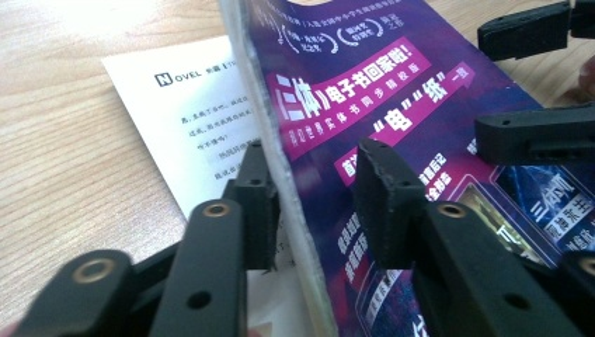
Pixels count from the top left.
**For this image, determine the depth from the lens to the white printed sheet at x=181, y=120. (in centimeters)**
12.8 centimeters.

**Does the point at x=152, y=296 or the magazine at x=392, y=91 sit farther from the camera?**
The magazine at x=392, y=91.

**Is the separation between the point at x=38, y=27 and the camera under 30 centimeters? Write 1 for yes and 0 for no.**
1

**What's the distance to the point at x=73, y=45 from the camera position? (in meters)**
0.136 meters.

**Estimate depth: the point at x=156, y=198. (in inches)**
4.4 inches.

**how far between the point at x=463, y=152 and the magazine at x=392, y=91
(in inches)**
1.7 inches.

